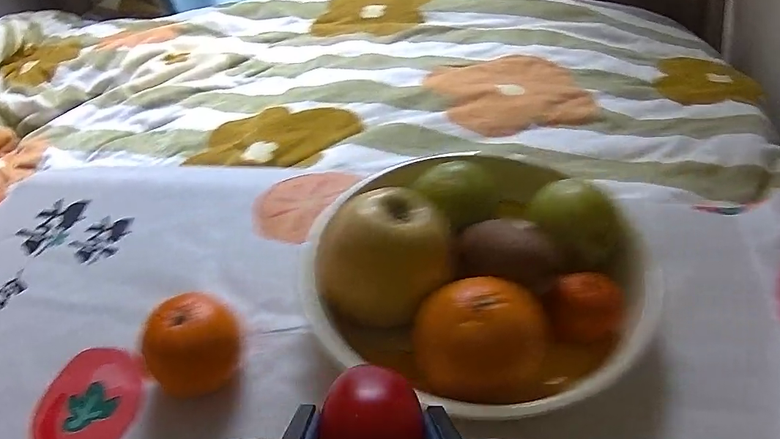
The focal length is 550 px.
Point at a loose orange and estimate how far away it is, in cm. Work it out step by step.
Location: (191, 343)
Opposite edges: (175, 295), (208, 394)
Span in pixels = sqrt((208 - 175)^2 + (394 - 295)^2) = 104 px
Actual span ≈ 5.6 cm
Distance from the camera = focal length * actual span / span in pixels = 550 * 5.6 / 104 = 29.6 cm
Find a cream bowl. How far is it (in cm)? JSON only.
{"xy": [645, 323], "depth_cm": 25.5}
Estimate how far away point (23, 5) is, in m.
1.364
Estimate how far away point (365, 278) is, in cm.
27.6
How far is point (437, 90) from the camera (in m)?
0.862
